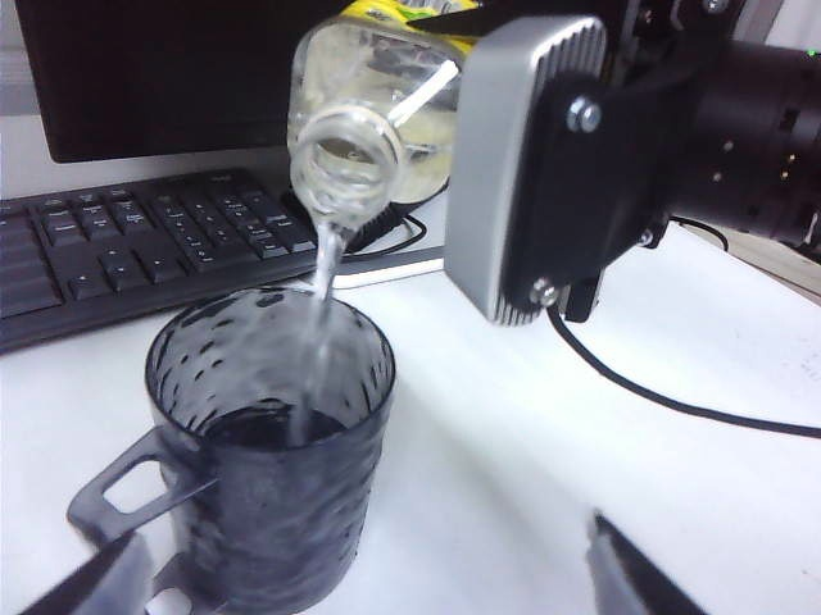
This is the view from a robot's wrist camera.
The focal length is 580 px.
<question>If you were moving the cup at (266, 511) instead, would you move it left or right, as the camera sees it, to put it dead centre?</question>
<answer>Right.</answer>
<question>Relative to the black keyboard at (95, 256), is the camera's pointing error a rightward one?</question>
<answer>Yes.</answer>
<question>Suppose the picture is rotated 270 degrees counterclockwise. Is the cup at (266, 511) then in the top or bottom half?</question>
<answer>Top.</answer>
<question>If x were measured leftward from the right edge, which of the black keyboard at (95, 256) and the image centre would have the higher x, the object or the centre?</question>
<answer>The object.</answer>
